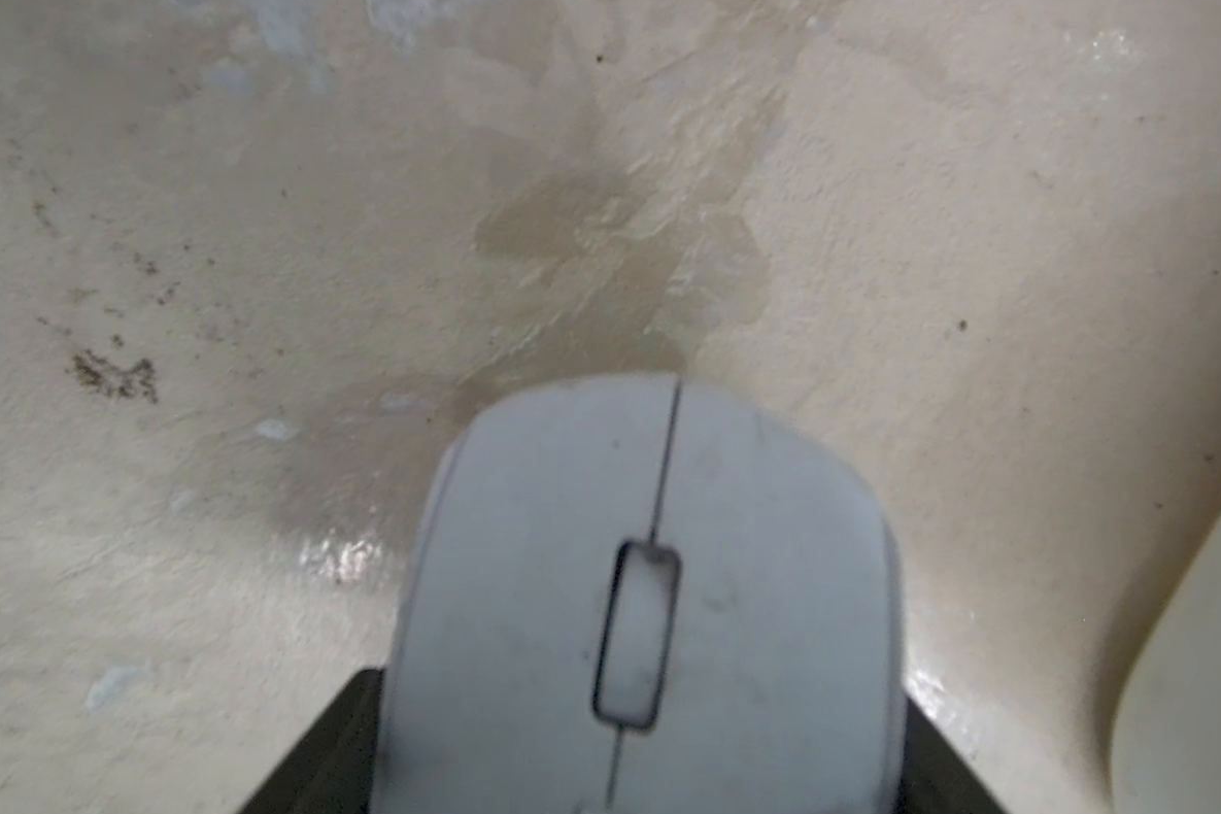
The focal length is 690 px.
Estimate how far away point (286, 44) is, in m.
0.102
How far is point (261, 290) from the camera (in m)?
0.108
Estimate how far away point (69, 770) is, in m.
0.117
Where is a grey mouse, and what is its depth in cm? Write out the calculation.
Position in the image: (639, 753)
Opposite edges: (391, 659), (901, 659)
Size in pixels = 901 - 391 = 510 px
Actual size ≈ 5.3 cm
Depth = focal length × actual size / size in pixels = 690 × 5.3 / 510 = 7.2 cm
